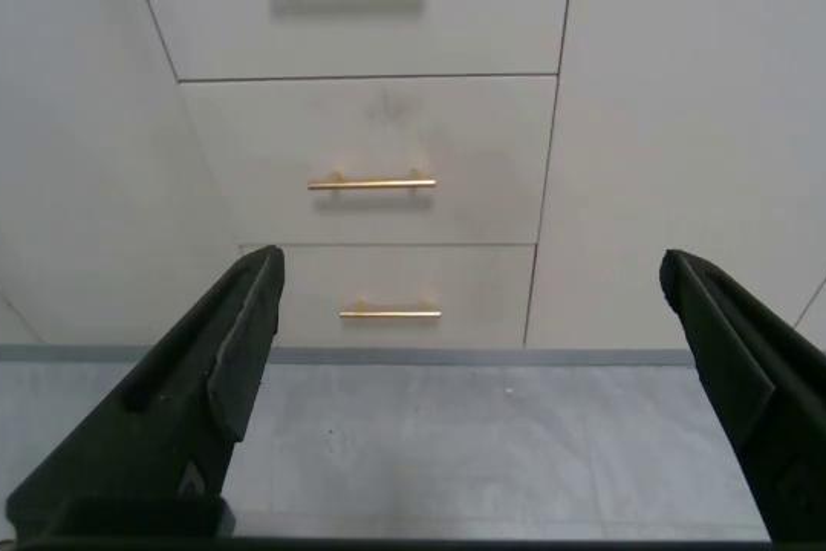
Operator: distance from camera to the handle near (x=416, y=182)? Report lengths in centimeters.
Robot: approx. 60.5 cm
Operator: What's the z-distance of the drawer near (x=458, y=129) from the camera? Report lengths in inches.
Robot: approx. 22.4 in
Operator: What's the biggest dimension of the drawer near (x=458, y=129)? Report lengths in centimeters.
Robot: approx. 40.1 cm
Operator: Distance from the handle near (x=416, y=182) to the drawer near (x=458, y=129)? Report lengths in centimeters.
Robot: approx. 8.1 cm
